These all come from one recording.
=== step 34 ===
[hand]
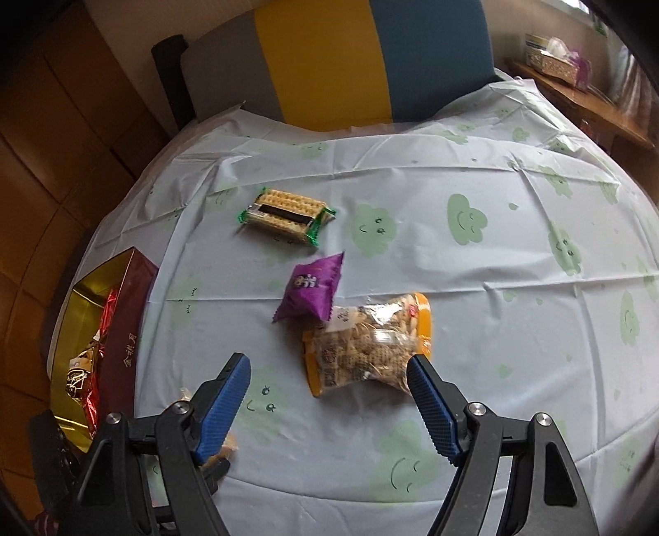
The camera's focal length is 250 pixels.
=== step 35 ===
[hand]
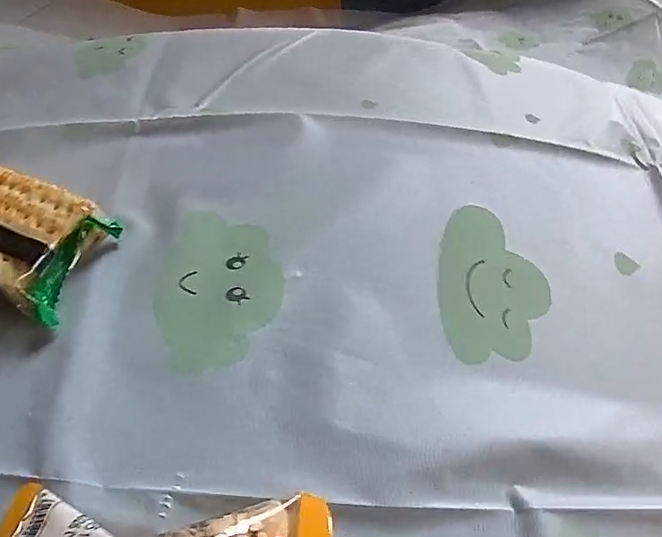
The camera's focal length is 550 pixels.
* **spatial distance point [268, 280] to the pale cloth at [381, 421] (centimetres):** 6.2
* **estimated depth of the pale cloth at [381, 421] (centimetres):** 16.2
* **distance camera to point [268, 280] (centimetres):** 19.1
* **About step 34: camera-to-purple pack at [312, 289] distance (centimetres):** 19.1
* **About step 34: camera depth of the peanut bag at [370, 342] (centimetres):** 16.6
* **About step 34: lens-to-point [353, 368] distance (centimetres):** 16.3
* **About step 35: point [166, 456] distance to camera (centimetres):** 15.0
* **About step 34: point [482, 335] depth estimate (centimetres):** 17.1
